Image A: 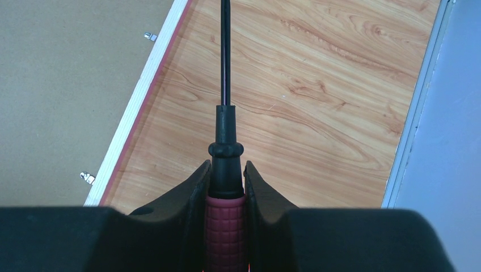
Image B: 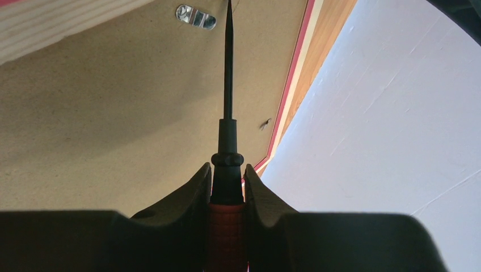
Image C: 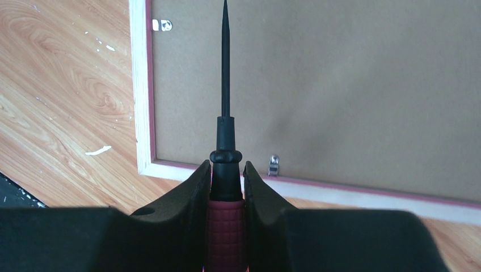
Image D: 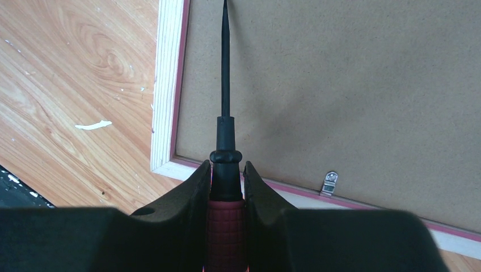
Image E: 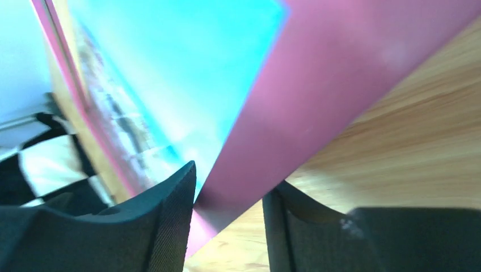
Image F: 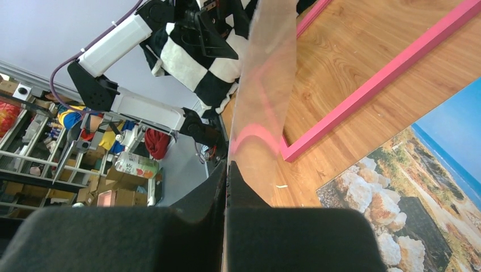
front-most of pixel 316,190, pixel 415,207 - Pixel 415,207
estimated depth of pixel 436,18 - 40.3cm
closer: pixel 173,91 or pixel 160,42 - Pixel 160,42
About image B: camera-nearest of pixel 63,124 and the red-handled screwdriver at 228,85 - Pixel 63,124
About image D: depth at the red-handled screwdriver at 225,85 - 12.9cm
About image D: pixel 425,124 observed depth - 14.8cm
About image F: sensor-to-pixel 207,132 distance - 77.7cm
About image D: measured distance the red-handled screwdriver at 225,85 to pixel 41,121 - 17.3cm
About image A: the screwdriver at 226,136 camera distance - 11.2cm
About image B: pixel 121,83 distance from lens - 12.0cm
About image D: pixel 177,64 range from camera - 14.4cm
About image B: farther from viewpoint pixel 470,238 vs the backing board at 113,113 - Pixel 470,238
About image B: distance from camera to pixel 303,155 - 46.5cm
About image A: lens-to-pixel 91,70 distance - 27.9cm
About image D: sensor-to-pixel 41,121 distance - 20.1cm
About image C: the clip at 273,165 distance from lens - 21.9cm
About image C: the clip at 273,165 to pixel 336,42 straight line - 11.1cm
